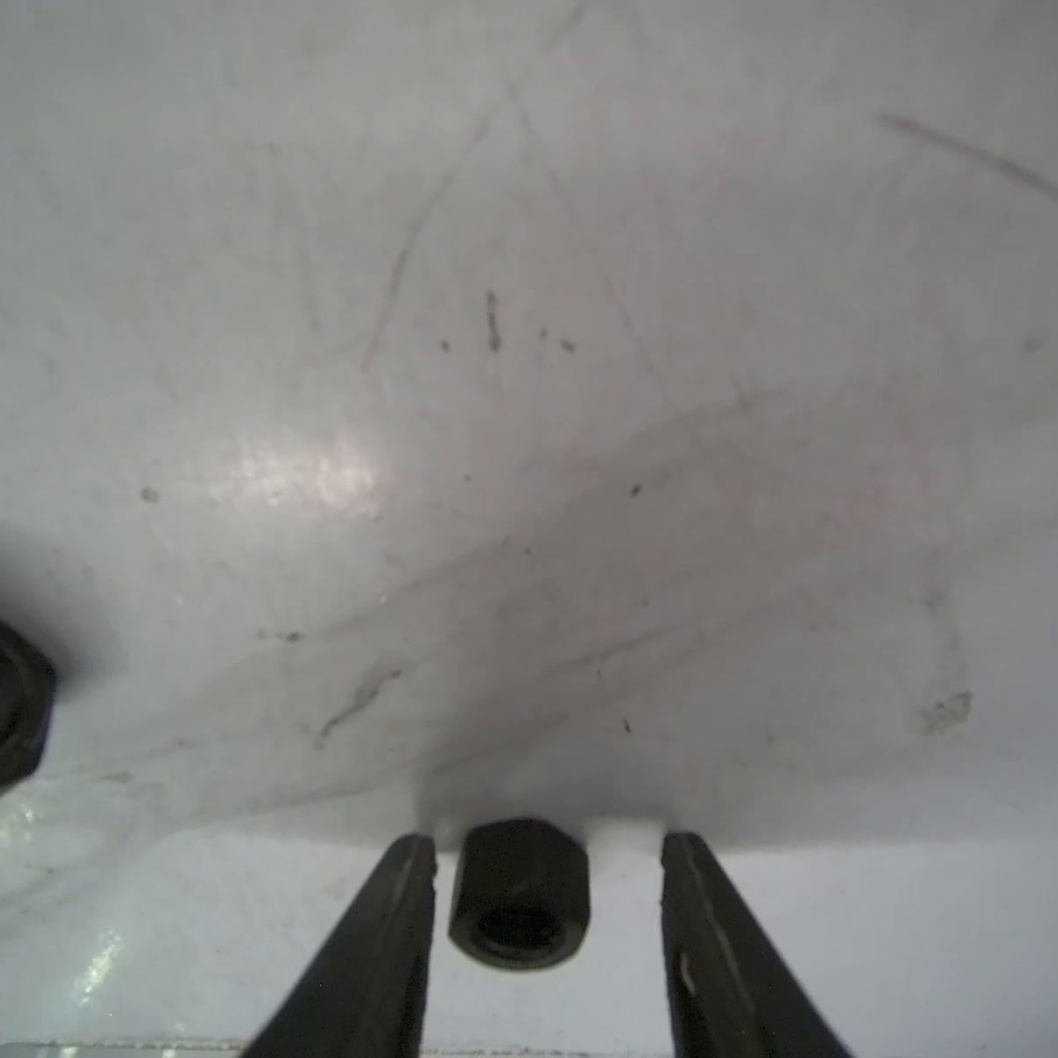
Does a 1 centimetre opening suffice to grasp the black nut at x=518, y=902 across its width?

nope

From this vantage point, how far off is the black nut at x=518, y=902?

about 9.2 centimetres

